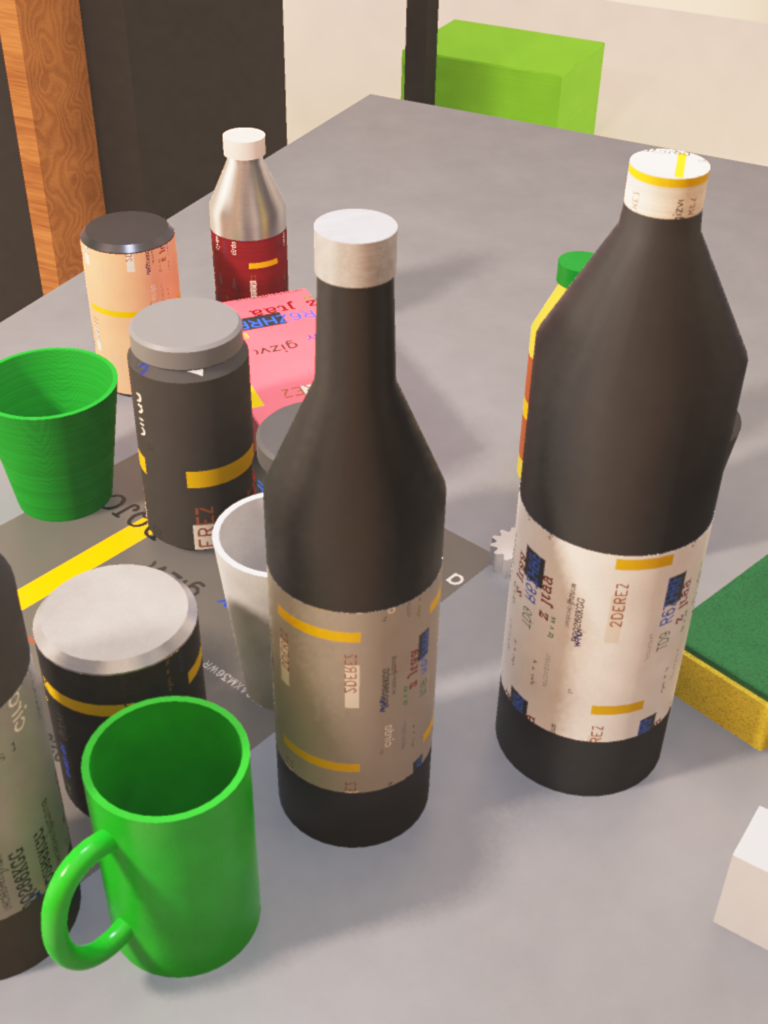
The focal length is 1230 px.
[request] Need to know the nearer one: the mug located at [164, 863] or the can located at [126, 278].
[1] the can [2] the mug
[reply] [2]
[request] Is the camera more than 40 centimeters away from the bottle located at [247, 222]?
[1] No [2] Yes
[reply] [2]
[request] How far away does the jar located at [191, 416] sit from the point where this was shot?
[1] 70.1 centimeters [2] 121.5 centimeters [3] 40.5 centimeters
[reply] [1]
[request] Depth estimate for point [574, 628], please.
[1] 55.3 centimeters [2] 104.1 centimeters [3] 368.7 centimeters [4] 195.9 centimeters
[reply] [1]
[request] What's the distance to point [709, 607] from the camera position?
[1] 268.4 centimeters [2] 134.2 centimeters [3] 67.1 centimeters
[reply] [3]
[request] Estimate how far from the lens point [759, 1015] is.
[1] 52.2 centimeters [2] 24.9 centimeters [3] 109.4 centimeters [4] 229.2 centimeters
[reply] [1]
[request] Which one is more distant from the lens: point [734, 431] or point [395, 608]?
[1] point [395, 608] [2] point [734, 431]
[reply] [2]
